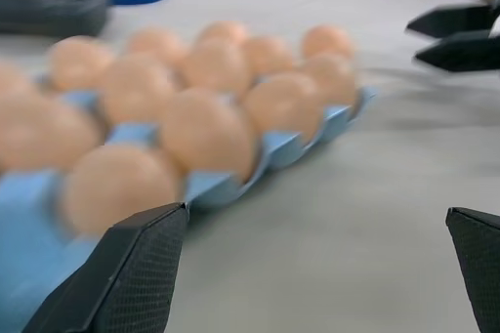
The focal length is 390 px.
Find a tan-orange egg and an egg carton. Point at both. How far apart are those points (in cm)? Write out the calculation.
Tan-orange egg: at (119, 182), depth ≈ 13.6 cm
Egg carton: at (28, 250), depth ≈ 13.4 cm
Difference across the image ≈ 4.0 cm
Depth difference = 13.6 - 13.4 = 0.2 cm
Total distance = √(difference across the image² + depth difference²) = √(4.0² + 0.2²) = 4.0 cm
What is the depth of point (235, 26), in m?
0.270
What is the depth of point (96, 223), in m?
0.136
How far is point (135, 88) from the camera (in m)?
0.181
